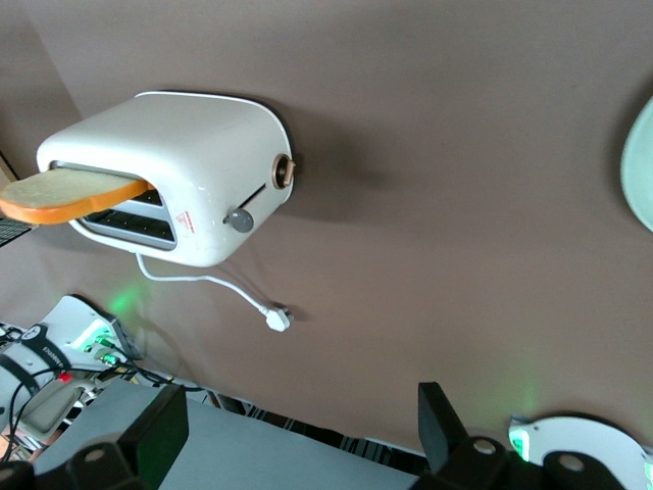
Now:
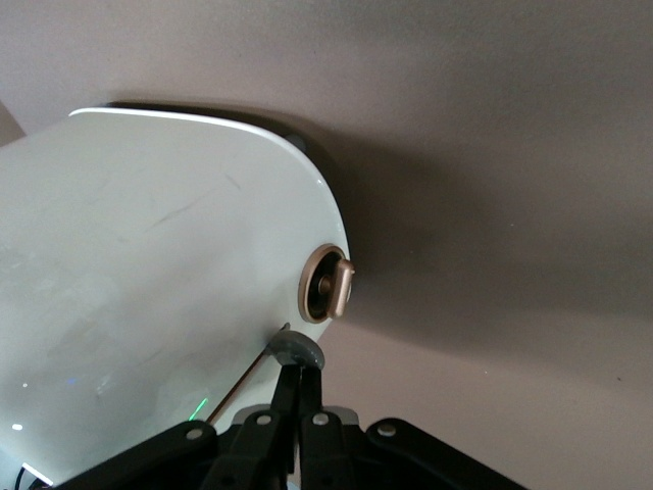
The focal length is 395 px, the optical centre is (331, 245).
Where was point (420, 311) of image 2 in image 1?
[326, 198]
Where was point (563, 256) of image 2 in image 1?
[378, 156]
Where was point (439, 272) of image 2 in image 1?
[333, 172]
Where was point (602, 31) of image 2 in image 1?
[373, 71]
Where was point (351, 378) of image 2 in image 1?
[291, 258]
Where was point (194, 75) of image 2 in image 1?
[218, 77]
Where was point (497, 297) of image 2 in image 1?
[357, 181]
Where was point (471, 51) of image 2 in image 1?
[337, 75]
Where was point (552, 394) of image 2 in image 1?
[387, 233]
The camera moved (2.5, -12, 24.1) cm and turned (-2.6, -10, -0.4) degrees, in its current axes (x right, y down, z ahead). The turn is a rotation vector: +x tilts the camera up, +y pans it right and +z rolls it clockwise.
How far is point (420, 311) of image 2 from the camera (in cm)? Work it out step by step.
Match in image 1: (326, 198)
Lens distortion: small
With the camera's turn undone = (326, 198) rotated by (2.6, 10, 0.4) degrees = (396, 179)
Shift in y = 179 − 311 = -132 px
Pixels from centre = 179 − 245 = -66 px
Depth = (focal length × move down − pixels from centre × move ahead) ÷ shift = (395 × (-12) − (-66) × 24.1) ÷ (-132) = (-4740 − (-1590.6)) ÷ (-132) = -3149.4 ÷ (-132) = 23.9 cm
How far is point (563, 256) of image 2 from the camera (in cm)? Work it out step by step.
Match in image 1: (378, 156)
Lens distortion: small
With the camera's turn undone = (378, 156) rotated by (2.6, 10, 0.4) degrees = (452, 134)
Shift in y = 134 − 256 = -122 px
Pixels from centre = 134 − 245 = -111 px
Depth = (focal length × move down − pixels from centre × move ahead) ÷ shift = (395 × (-12) − (-111) × 24.1) ÷ (-122) = (-4740 − (-2675.1)) ÷ (-122) = -2064.9 ÷ (-122) = 16.9 cm
